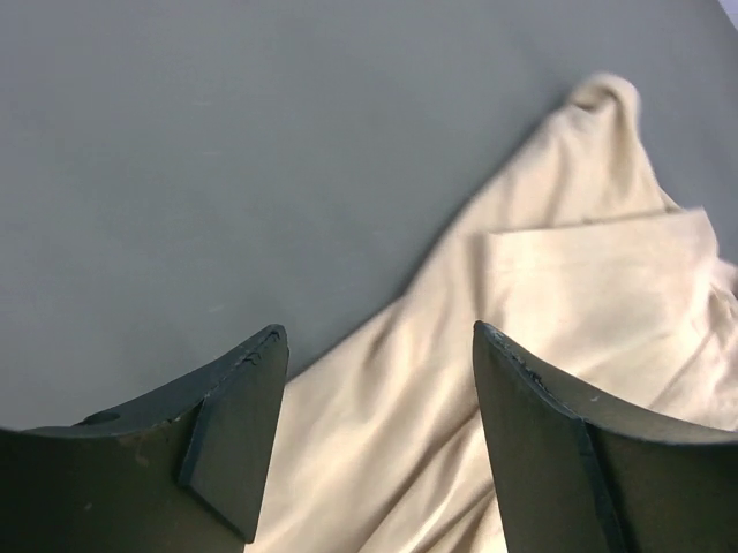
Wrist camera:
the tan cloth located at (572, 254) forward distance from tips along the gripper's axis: 10.2 centimetres
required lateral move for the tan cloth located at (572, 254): right
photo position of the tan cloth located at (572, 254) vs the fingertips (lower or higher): higher
